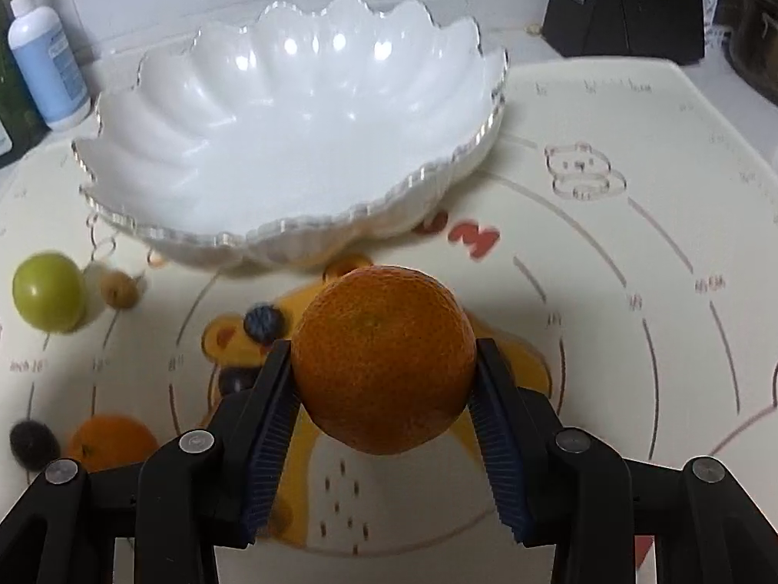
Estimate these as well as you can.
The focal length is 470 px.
With respect to the orange at column 382, row 348, what is the relative position of the white scalloped bowl at column 296, row 137 along the camera's left/right, up/down and forward/back axes?
1. left by 6 cm; up by 9 cm; forward by 25 cm
2. right by 6 cm; up by 9 cm; forward by 25 cm
3. right by 6 cm; down by 9 cm; forward by 25 cm
4. left by 6 cm; down by 9 cm; forward by 25 cm
1

I need the green fruit at column 49, row 286 at the orange at column 382, row 348. Do I move it left or right in the picture?
1. right
2. left
1

Is the green fruit at column 49, row 286 farther from the camera than the orange at column 382, row 348? Pick farther if so, closer if not.
1. closer
2. farther
2

Is the orange at column 382, row 348 too wide to fit between gripper fingers opened all the way to 9 cm?
1. No
2. Yes
1

If you start at the green fruit at column 49, row 286 and move toward the white scalloped bowl at column 296, row 137 in the picture, do you go down or up?
1. up
2. down
1

